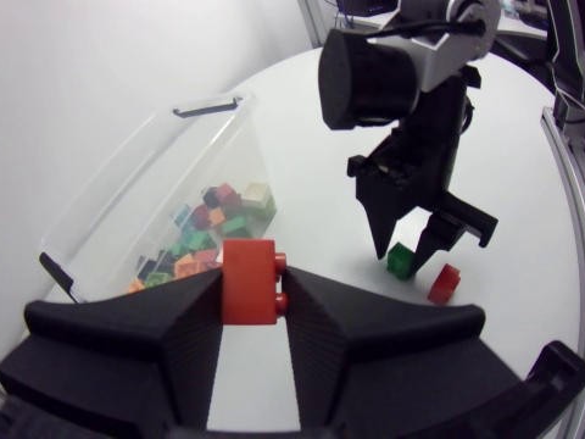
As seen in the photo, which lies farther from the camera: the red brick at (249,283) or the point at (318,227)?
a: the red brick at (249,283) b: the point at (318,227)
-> b: the point at (318,227)
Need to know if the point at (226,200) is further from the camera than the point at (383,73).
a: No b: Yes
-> b: Yes
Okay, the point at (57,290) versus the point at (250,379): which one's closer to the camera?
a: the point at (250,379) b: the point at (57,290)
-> a: the point at (250,379)
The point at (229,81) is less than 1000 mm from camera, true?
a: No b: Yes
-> b: Yes
